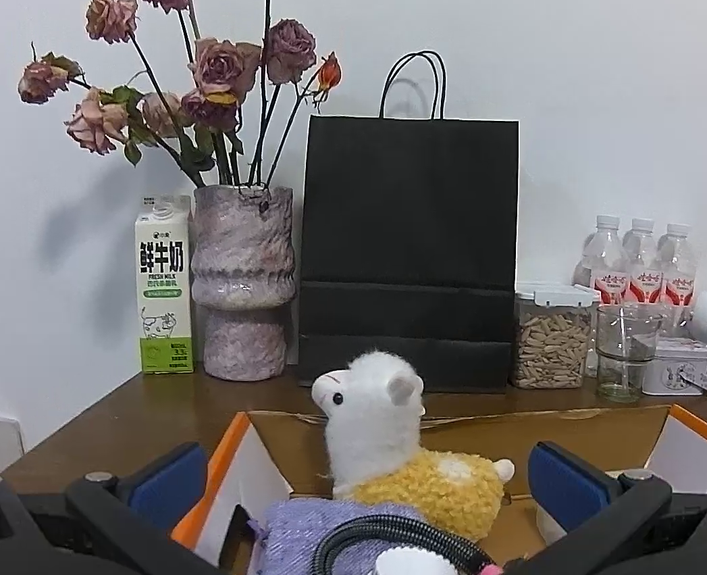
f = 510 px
Please identify which of the surface at <21, 148> and the surface at <360, 392> is nearest the camera. Answer in JSON.
Answer:
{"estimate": "surface at <360, 392>"}
What's the as-the-crow-flies distance from the surface at <360, 392> to the surface at <412, 492>? In millimetres, please. Answer in JSON.
Answer:
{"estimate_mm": 67}
Calculate the distance from the surface at <341, 219> to the surface at <216, 246>. In millimetres, please. Answer in JSON.
Answer:
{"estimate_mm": 153}
Find the difference in distance from the camera, the surface at <445, 503> versus the surface at <295, 559>. In millimetres, please. Answer in JSON.
Answer:
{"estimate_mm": 57}
